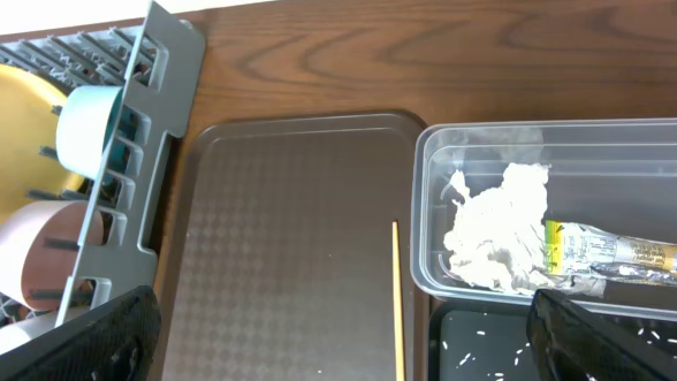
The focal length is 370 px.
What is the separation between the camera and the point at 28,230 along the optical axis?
35.3cm

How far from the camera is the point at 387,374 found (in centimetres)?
34.8

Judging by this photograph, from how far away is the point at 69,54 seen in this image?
1.656 ft

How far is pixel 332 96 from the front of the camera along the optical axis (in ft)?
1.478

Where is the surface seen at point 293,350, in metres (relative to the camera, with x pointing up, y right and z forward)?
(-0.161, -0.046, 0.378)

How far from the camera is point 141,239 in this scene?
1.408ft

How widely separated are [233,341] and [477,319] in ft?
0.815

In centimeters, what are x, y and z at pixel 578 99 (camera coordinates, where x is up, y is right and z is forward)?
(9.2, 24.2, 37.1)

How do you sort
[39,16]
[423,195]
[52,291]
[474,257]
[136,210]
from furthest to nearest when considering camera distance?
[39,16] > [136,210] > [52,291] > [474,257] > [423,195]

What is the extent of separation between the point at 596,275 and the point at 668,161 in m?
0.129

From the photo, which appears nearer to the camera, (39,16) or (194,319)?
(194,319)

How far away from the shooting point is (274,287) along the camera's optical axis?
40.2 cm

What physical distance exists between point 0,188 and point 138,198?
0.160m

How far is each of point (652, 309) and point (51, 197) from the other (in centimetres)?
62.8

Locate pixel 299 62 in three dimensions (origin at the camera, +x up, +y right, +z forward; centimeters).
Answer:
(16.5, -4.9, 47.7)

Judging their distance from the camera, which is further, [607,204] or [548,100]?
[548,100]

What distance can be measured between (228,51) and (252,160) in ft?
0.582

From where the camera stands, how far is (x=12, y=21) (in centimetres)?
63.7

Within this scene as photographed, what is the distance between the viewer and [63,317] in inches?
13.67

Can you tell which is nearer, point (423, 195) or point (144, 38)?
point (423, 195)

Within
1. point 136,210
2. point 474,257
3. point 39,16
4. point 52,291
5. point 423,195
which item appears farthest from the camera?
point 39,16

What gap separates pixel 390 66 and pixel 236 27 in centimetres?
24.0

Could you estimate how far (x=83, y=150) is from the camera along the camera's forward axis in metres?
0.385
